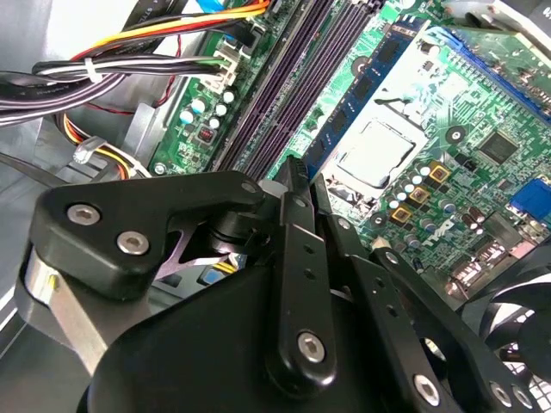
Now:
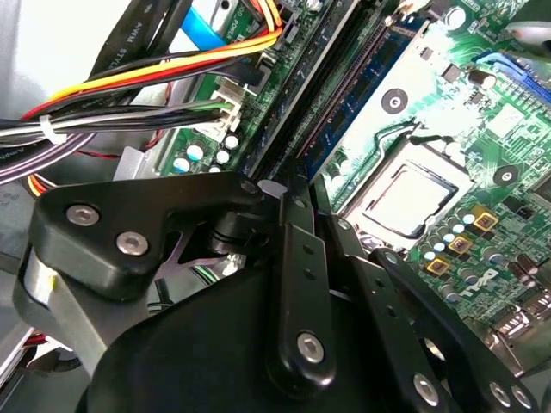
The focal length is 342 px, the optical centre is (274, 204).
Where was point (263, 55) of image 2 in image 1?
[255, 25]
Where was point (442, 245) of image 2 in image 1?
[403, 194]
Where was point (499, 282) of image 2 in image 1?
[455, 233]
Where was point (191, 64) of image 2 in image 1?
[200, 22]
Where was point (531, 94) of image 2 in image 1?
[471, 64]
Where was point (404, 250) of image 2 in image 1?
[373, 200]
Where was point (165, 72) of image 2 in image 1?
[181, 27]
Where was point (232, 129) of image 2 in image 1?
[229, 84]
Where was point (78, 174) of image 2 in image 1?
[99, 126]
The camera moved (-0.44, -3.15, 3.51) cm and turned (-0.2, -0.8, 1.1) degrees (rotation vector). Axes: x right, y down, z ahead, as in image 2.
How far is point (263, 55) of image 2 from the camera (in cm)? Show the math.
In image 1: (255, 25)
Lens distortion: small
With the camera's turn undone = (255, 25) rotated by (0.2, 0.8, -1.1) degrees = (256, 24)
Parallax in y = 24 - 55 = -31 px
Pixels from centre = 24 - 204 = -180 px
Depth = (focal length · move down - pixels from centre · move ahead) / parallax = (342 · (-3.15) - (-180) · 3.51) / (-31) = (-1077.3 - (-631.8)) / (-31) = -445.5 / (-31) = 14.4 cm
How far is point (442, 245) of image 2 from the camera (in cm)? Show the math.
In image 1: (403, 194)
Lens distortion: small
With the camera's turn undone = (403, 194) rotated by (0.2, 0.8, -1.1) degrees = (408, 190)
Parallax in y = 190 - 245 = -55 px
Pixels from centre = 190 - 204 = -14 px
Depth = (focal length · move down - pixels from centre · move ahead) / parallax = (342 · (-3.15) - (-14) · 3.51) / (-55) = (-1077.3 - (-49.14)) / (-55) = -1028.16 / (-55) = 18.7 cm
